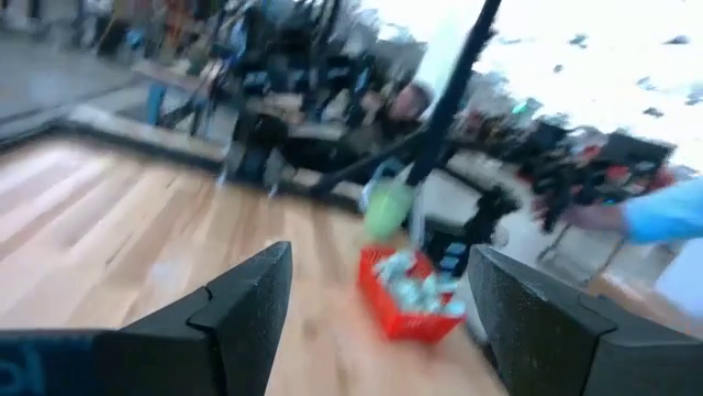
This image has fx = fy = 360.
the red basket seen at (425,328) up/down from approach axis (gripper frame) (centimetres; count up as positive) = -26
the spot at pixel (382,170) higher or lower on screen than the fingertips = higher
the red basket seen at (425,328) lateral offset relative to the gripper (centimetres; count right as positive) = +8
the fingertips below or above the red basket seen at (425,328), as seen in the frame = above
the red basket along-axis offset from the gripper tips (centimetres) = 28
